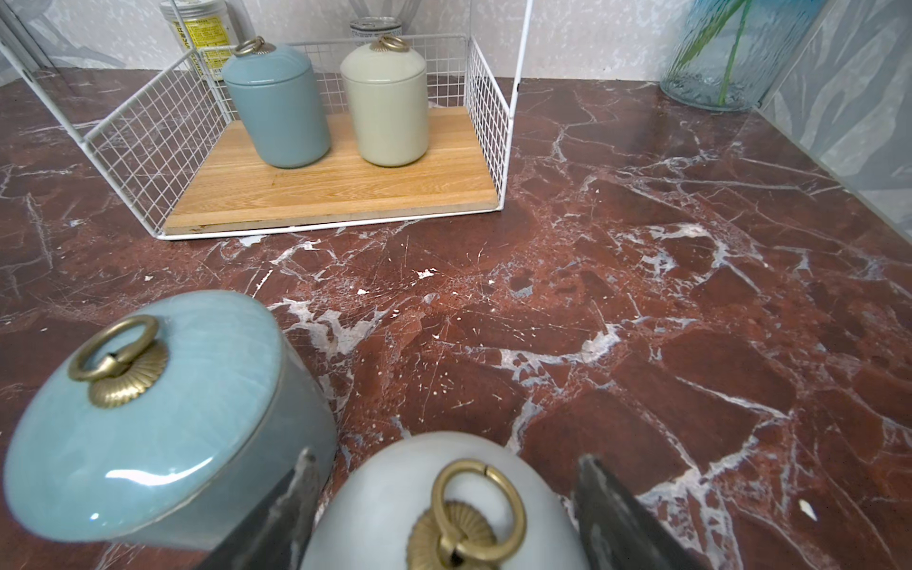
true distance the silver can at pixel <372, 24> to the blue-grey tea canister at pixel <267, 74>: 27 cm
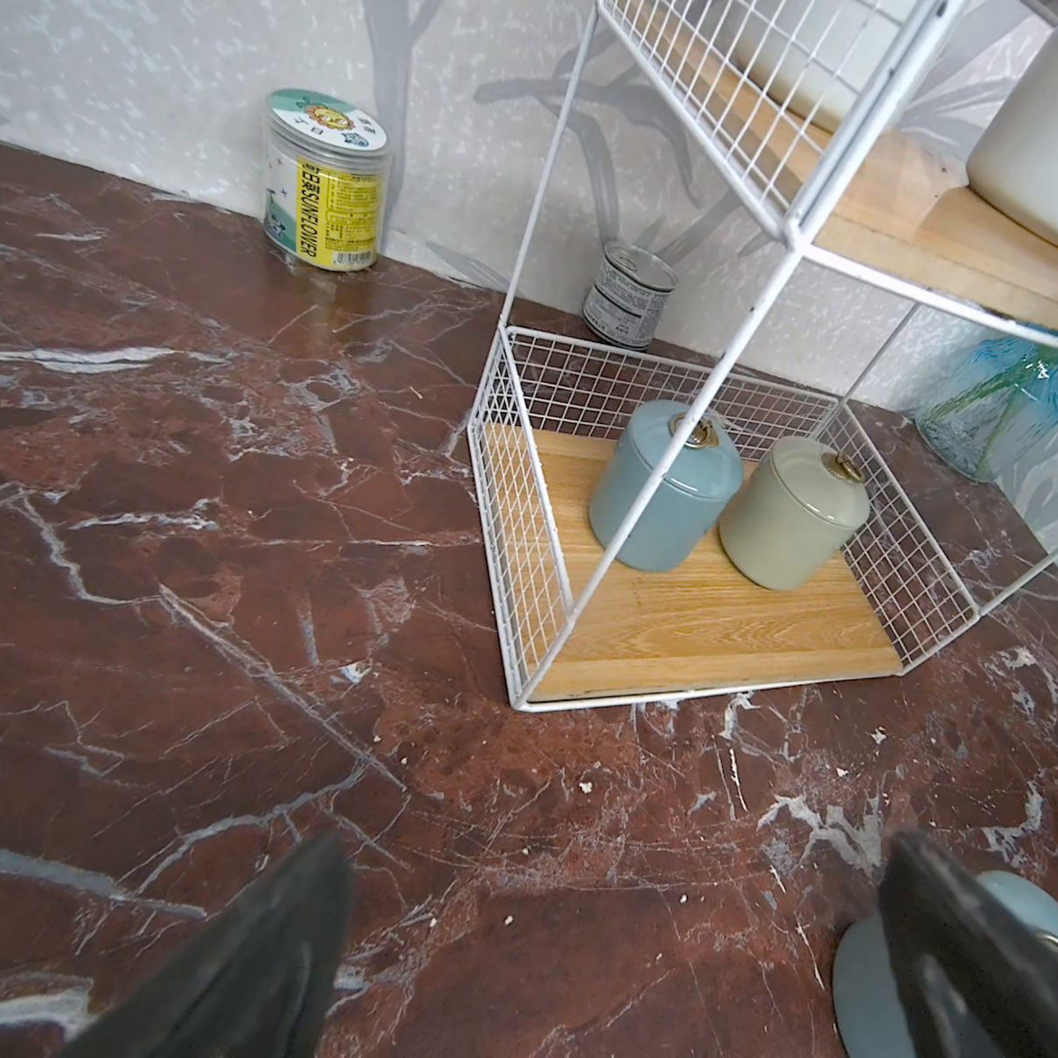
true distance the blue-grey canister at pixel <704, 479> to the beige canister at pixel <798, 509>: 8 cm
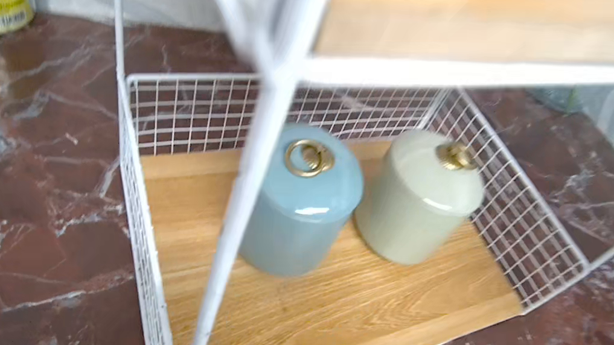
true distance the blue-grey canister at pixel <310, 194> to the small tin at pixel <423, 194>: 9 cm
